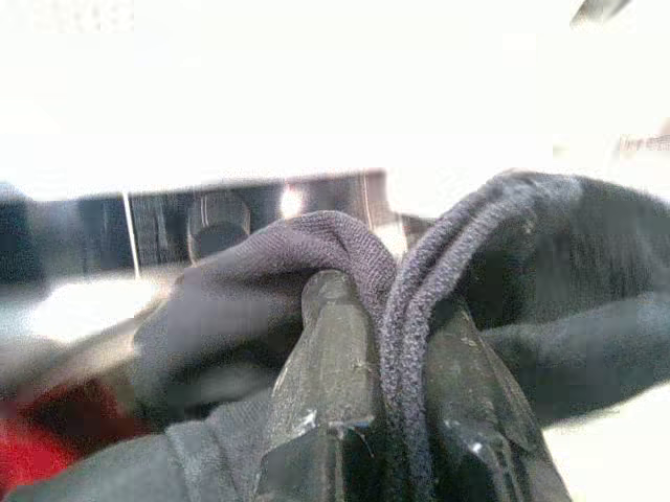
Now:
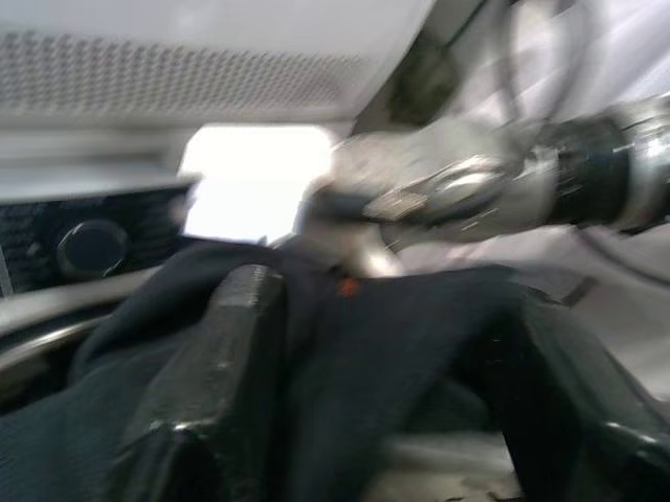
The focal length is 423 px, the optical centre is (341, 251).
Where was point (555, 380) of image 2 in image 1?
on the gripper
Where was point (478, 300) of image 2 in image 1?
on the gripper
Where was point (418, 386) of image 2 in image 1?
on the gripper
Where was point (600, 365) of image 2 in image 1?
on the gripper
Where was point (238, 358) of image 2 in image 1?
on the gripper
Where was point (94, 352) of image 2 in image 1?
on the gripper
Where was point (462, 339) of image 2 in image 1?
on the gripper
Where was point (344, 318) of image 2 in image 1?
on the gripper
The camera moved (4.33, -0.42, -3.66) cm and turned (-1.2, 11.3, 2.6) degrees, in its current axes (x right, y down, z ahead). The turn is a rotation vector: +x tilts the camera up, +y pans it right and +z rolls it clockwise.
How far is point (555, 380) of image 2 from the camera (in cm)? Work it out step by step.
In image 1: it moves with the camera, so can't triangulate
Depth ≈ 6.3 cm
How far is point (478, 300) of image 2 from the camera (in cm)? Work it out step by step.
In image 1: it moves with the camera, so can't triangulate
Depth ≈ 8.0 cm
